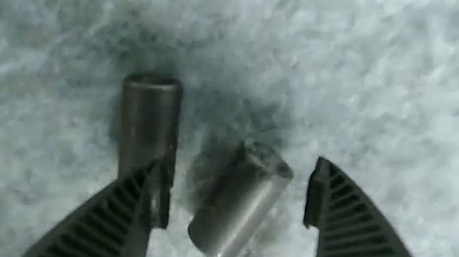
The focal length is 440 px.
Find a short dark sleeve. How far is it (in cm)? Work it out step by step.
Pixel: (240, 201)
Edge pixels: (202, 252), (273, 151)
Size in the image = √((273 - 202)² + (252 - 151)²) = 123 px
True size ≈ 3.6 cm
Depth = focal length · true size / size in the image = 440 · 3.6 / 123 = 12.9 cm
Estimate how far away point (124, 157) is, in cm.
13.3
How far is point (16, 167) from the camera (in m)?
0.152
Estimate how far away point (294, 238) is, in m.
0.140
